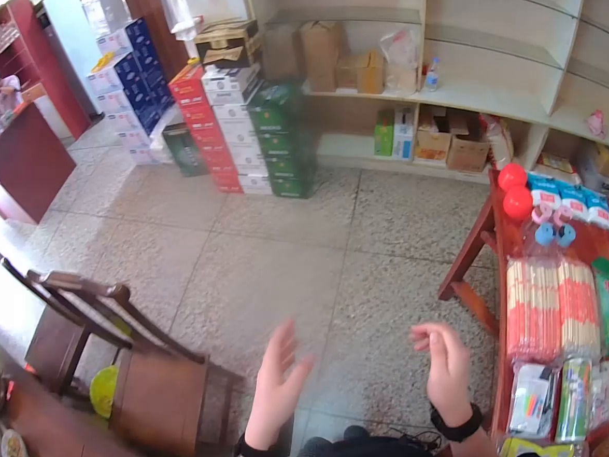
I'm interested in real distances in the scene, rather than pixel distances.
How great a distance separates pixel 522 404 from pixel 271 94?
61.98 inches

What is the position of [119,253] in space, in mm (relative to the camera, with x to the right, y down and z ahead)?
(-1267, 162, 1918)

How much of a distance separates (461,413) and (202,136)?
1.76 metres

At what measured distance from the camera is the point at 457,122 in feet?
5.37

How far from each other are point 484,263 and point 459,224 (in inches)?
11.26

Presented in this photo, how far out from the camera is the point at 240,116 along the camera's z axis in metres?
1.53

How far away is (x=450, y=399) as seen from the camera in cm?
30.7

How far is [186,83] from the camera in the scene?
1.39 meters

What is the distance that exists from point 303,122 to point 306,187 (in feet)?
1.34

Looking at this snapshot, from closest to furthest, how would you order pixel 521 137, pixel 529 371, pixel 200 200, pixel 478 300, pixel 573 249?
pixel 529 371
pixel 573 249
pixel 478 300
pixel 521 137
pixel 200 200

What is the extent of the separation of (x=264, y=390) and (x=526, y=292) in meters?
0.59

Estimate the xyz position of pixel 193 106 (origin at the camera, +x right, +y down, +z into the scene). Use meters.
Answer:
(-0.589, -0.648, 1.534)

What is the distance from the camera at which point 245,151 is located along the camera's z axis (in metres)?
1.73

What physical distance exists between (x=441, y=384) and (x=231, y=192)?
189.2cm

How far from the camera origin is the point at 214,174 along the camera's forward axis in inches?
80.04

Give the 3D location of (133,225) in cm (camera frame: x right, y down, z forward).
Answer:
(-122.6, -2.8, 205.6)

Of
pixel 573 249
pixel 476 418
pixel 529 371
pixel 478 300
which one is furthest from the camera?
pixel 478 300

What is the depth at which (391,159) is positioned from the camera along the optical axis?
6.183 feet

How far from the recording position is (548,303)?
1.741ft

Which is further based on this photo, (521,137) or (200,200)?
(200,200)

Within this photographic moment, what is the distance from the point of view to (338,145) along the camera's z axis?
197.2 centimetres

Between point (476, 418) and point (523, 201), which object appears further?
point (523, 201)
